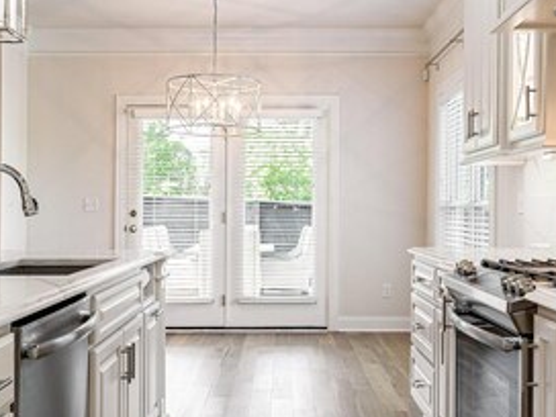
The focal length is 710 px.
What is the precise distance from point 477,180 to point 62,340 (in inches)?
145

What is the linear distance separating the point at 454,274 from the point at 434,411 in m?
0.81

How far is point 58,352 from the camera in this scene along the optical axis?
74.1 inches

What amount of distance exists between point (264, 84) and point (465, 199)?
2199mm

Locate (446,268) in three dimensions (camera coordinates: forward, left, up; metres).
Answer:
(2.91, -0.69, -0.25)

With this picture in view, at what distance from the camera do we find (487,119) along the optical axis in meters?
3.39

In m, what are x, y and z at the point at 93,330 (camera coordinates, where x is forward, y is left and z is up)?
(2.22, 0.58, -0.38)

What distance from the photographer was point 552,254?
325cm

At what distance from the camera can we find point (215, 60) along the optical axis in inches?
253

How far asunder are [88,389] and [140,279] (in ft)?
2.78

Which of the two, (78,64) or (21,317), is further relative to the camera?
(78,64)

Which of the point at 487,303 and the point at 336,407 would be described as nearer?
the point at 487,303

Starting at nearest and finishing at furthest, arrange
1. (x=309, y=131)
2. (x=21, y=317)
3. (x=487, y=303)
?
(x=21, y=317)
(x=487, y=303)
(x=309, y=131)

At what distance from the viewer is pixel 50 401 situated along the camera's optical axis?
1838mm

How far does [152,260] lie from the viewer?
3.25 metres

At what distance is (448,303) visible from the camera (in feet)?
9.18

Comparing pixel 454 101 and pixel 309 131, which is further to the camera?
pixel 309 131

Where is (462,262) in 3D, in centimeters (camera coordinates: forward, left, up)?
(261, -68, -20)

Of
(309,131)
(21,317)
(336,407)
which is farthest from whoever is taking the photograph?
(309,131)

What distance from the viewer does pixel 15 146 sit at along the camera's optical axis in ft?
20.9

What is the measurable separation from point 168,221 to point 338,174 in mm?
1611

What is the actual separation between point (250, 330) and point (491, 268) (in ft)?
14.0

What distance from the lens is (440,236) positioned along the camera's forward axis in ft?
19.4
